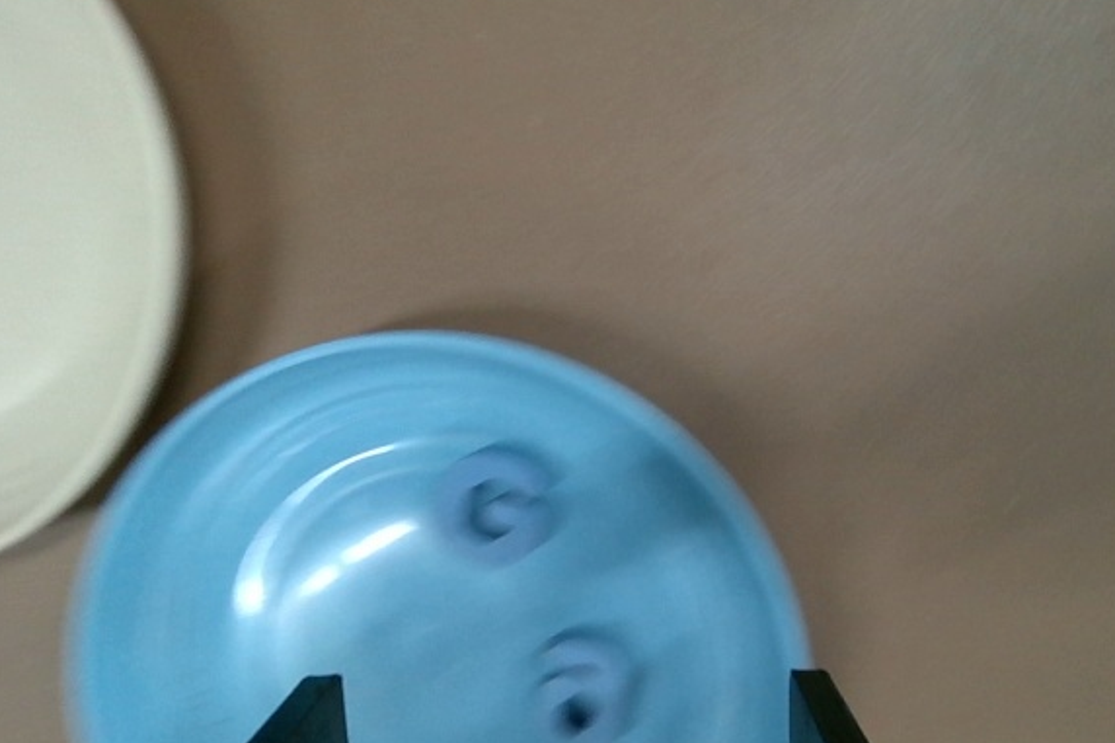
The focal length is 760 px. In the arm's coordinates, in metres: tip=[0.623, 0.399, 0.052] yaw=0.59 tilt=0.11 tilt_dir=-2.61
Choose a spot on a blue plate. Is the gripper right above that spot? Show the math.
Blue plate: pixel (453, 523)
Where the gripper would land: (596, 603)
Error right in the picture ≈ -0.039 m
Error up in the picture ≈ 0.023 m
Picture right, in the arm's axes = (cos(yaw), sin(yaw)) = (cos(0.59), sin(0.59)) = (0.831, 0.556)
Picture up, in the arm's axes = (-sin(yaw), cos(yaw)) = (-0.556, 0.831)
Move = error right * picture right + error up * picture up = -0.039 * (0.831, 0.556) + 0.023 * (-0.556, 0.831) = (-0.045, -0.003) m
New position = tip + move = (0.623, 0.399) + (-0.045, -0.003) = (0.578, 0.396) m
Distance to move = sqrt((-0.045)^2 + (-0.003)^2) = 0.045 m
Lined up (within 0.02 m)? 0.045 >= 0.02, so no
